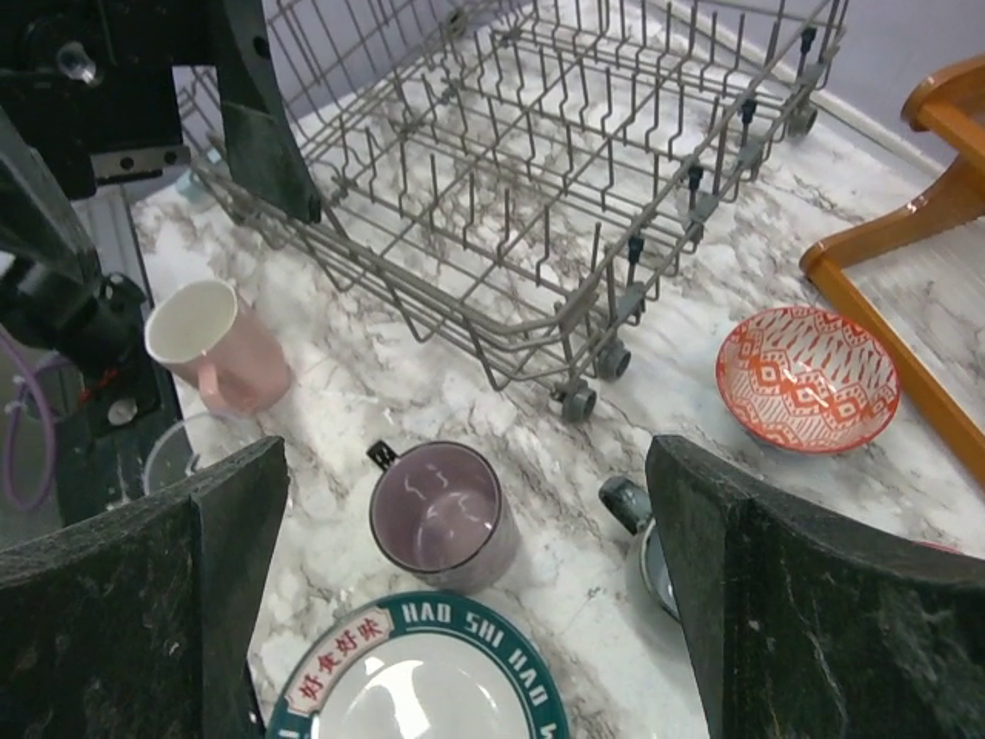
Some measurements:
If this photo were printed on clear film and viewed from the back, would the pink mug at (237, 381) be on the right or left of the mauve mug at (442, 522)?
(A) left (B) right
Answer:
B
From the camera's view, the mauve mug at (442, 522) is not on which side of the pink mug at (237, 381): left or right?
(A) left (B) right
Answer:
A
